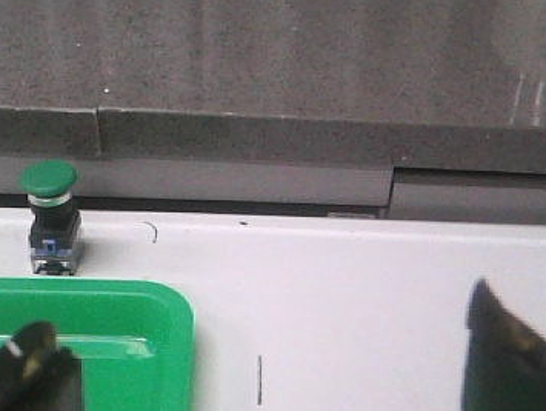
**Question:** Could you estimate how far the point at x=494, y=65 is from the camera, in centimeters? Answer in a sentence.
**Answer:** The camera sees the point at x=494, y=65 at a depth of 64.3 cm.

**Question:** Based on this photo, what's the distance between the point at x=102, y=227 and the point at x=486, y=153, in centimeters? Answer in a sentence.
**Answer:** The direct distance between the point at x=102, y=227 and the point at x=486, y=153 works out to 29.7 cm.

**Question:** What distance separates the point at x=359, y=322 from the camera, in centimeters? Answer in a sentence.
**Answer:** Relative to the camera, the point at x=359, y=322 sits at a depth of 51.7 cm.

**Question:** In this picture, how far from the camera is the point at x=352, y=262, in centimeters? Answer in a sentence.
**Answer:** The z-distance from the camera to the point at x=352, y=262 is 56.6 cm.

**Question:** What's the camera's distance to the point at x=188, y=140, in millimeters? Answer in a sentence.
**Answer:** The depth of the point at x=188, y=140 is 559 mm.

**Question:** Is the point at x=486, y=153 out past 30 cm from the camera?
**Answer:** Yes.

